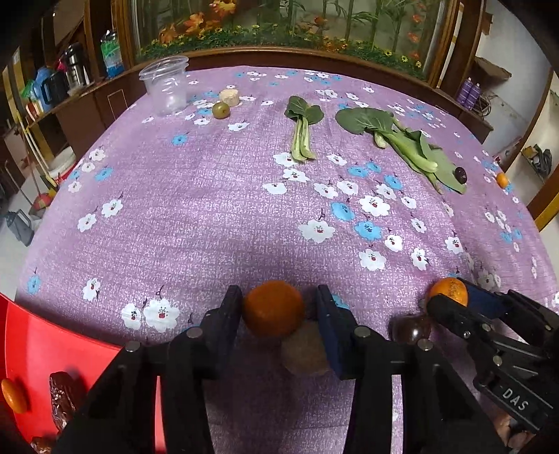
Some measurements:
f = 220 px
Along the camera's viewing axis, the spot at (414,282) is five inches out.
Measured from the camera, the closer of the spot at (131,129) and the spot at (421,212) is the spot at (421,212).
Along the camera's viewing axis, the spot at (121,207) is six inches out.
